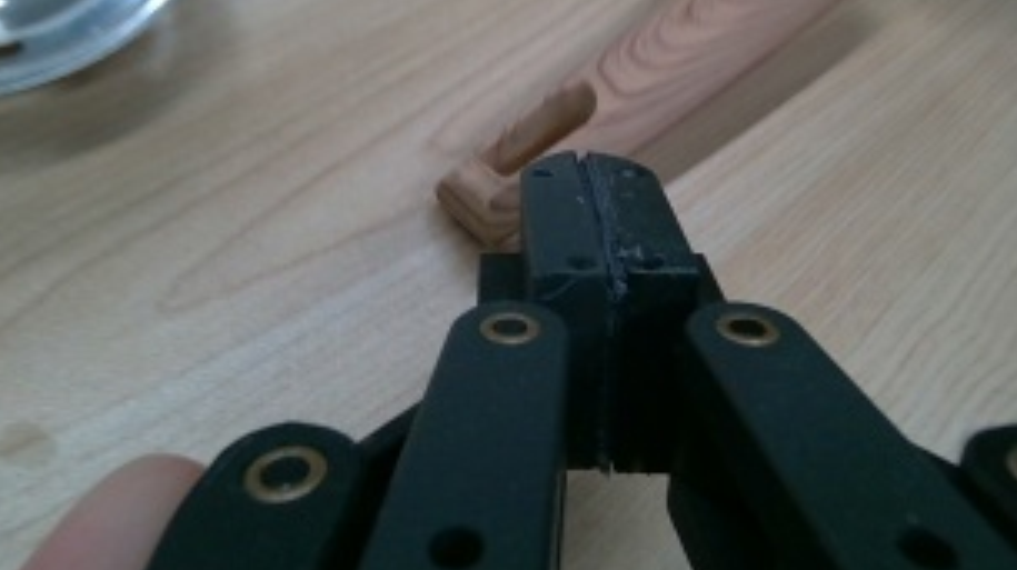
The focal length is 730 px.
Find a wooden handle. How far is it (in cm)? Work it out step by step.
Position in the image: (725, 25)
Edges: (655, 11), (713, 93)
Apparent size = sqrt((713 - 655)^2 + (93 - 11)^2) = 100 px
Real size ≈ 1.8 cm
Distance = focal length * real size / apparent size = 730 * 1.8 / 100 = 13.1 cm
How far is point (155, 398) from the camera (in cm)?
10.1
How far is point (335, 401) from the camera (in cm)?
10.5
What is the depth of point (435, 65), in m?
0.138
